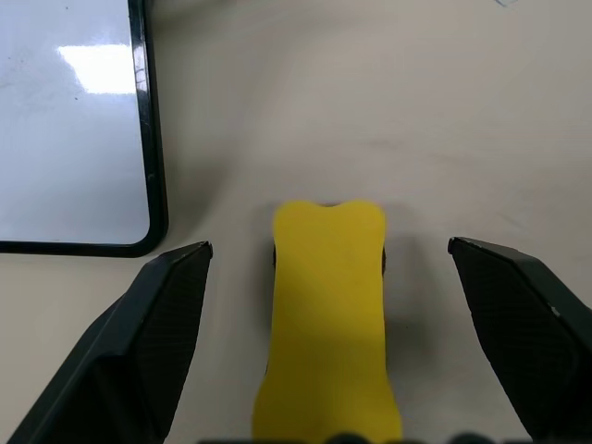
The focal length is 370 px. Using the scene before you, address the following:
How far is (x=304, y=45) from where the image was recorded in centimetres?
12.3

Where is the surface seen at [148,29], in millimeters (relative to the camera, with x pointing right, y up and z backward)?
(-43, 58, -108)

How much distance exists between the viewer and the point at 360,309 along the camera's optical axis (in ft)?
0.312

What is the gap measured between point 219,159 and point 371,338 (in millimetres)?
74

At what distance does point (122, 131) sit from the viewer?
0.113 meters

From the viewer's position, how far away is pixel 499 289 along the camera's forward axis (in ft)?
0.262

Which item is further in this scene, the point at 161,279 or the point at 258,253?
the point at 258,253

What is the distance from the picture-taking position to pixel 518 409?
74 millimetres

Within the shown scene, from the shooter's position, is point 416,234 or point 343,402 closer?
point 343,402

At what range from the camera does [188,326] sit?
82mm

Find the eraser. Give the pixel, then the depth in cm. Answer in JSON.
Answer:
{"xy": [327, 314], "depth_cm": 9.5}

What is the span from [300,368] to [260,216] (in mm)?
53

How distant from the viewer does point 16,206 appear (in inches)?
4.83

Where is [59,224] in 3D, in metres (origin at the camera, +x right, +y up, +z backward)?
(-0.078, -0.001, -0.122)

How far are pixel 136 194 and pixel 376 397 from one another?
0.300ft

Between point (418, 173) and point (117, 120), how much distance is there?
0.324ft

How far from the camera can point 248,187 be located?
0.125m
